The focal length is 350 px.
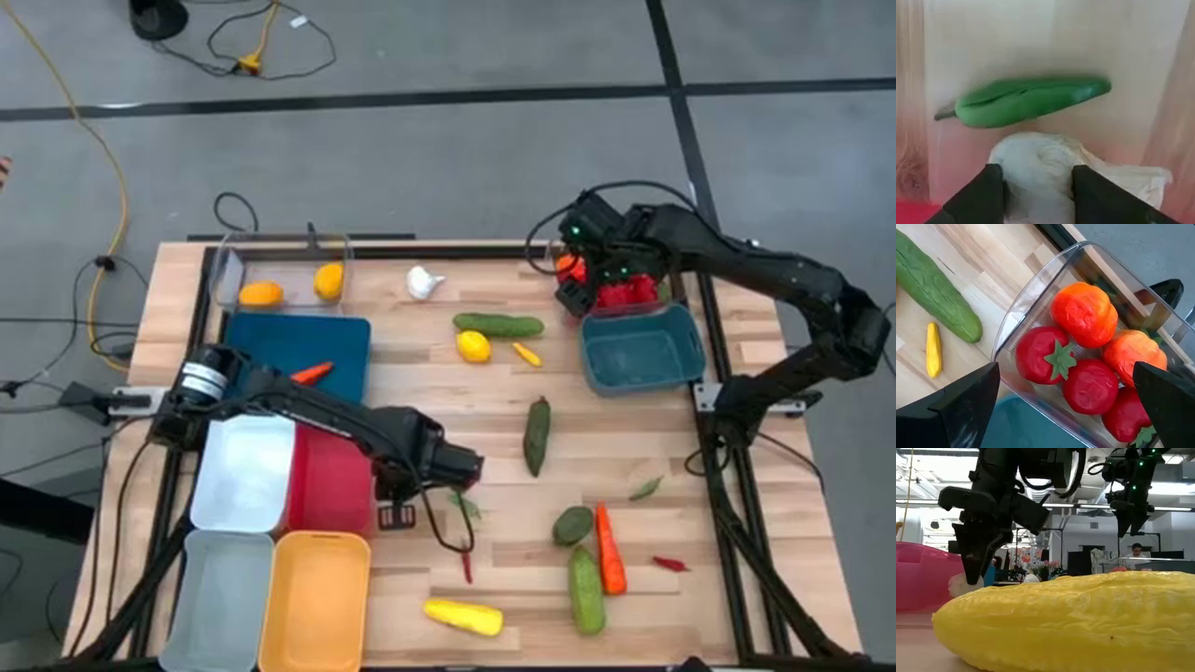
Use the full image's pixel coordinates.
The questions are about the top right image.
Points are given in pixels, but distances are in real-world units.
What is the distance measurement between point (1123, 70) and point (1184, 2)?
2.8cm

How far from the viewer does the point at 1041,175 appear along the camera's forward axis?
10.4 cm

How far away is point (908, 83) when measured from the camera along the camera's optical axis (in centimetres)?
12.4

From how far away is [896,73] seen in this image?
4.79 inches

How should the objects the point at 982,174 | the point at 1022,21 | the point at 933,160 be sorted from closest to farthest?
1. the point at 982,174
2. the point at 1022,21
3. the point at 933,160

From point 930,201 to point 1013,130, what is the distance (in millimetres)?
51

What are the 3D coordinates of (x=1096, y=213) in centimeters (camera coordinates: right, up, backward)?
(1.2, -2.4, -8.2)

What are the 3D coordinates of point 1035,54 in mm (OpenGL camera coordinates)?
(-4, 20, -123)

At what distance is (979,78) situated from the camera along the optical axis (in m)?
0.125

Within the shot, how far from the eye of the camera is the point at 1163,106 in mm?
135

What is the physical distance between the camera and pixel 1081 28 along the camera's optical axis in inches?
4.74

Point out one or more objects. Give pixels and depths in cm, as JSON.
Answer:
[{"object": "small green chilli", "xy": [1024, 99], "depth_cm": 11.8}, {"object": "white garlic", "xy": [1062, 189], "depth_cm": 10.3}]

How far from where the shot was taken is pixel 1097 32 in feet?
0.398

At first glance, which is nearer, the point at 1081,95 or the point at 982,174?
the point at 982,174

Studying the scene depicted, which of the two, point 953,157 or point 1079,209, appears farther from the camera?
point 953,157

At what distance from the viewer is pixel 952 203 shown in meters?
0.076

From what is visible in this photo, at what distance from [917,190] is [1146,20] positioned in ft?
0.369

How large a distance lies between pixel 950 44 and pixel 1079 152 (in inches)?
2.28
